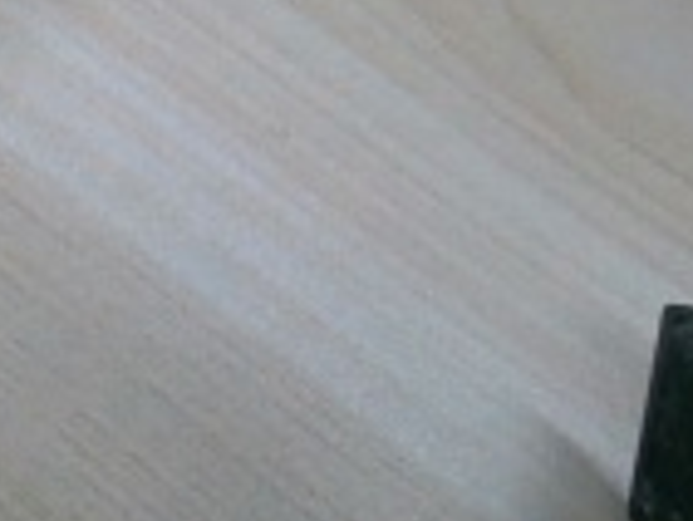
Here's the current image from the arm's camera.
How much distance separates the camera from the spot at pixel 661,277?
[a] 0.43 m
[b] 0.15 m
[c] 0.26 m
[d] 0.73 m
b
How much distance separates the camera from the spot at pixel 140,513?
[a] 0.03 m
[b] 0.13 m
[c] 0.06 m
b
How much distance separates the camera from the spot at pixel 159,267?
[a] 0.08 m
[b] 0.14 m
[c] 0.04 m
[d] 0.02 m
b
